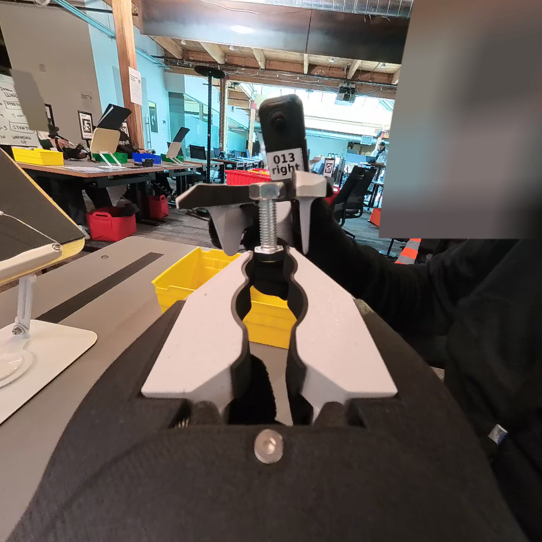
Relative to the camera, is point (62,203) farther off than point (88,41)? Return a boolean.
False
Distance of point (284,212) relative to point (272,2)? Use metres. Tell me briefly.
The distance is about 4.141 meters.
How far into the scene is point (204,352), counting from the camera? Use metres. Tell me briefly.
Point (204,352) sits about 0.073 meters away.
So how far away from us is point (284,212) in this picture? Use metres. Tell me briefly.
0.235 meters or so.
